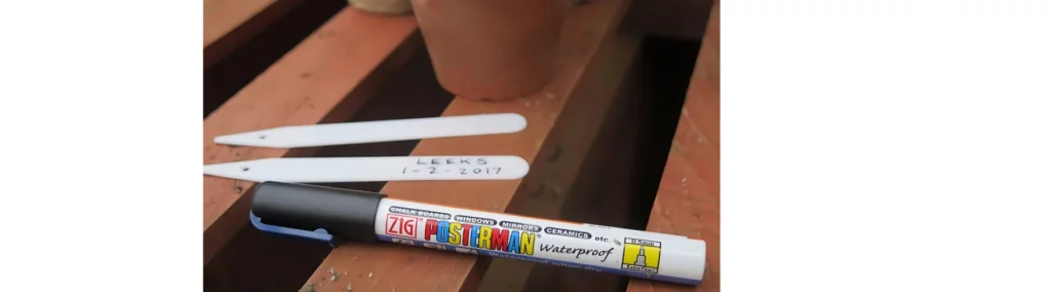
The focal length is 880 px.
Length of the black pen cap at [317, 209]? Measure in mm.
Approximately 39 mm.

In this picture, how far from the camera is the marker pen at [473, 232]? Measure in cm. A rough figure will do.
27 cm or so.

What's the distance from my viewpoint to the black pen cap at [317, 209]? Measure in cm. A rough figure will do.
The black pen cap at [317, 209] sits about 28 cm away.

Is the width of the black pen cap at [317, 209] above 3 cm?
No.

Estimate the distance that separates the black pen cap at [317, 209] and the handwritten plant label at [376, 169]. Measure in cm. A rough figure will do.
4 cm or so.

